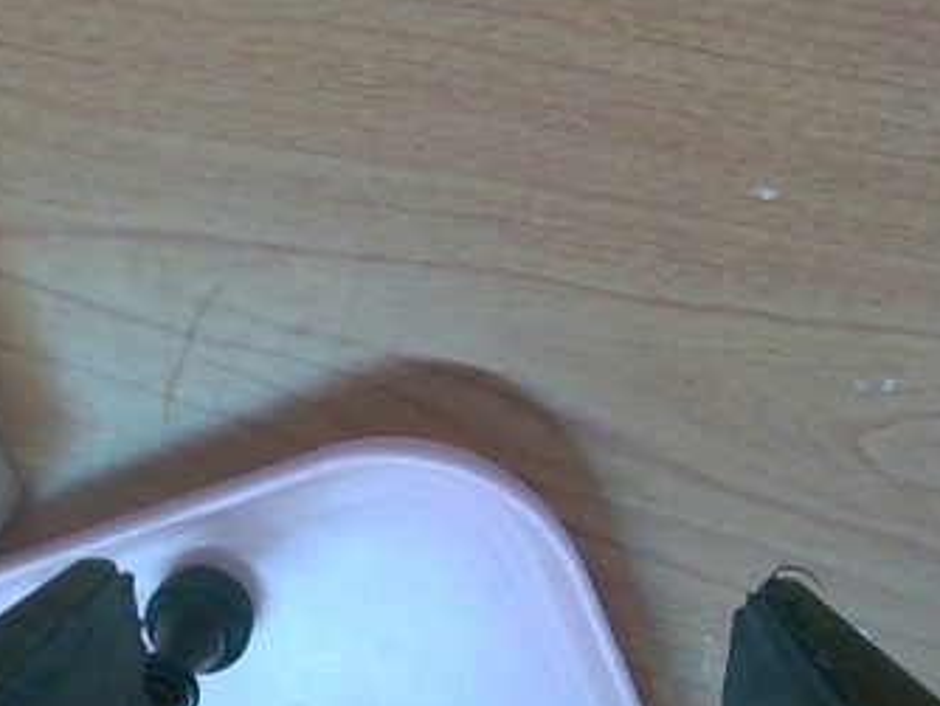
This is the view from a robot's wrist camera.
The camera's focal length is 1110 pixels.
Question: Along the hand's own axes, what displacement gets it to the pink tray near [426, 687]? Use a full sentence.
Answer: In the tool frame, the pink tray is offset from the fingertips by 0.4 cm left, 9.1 cm down and 7.6 cm forward.

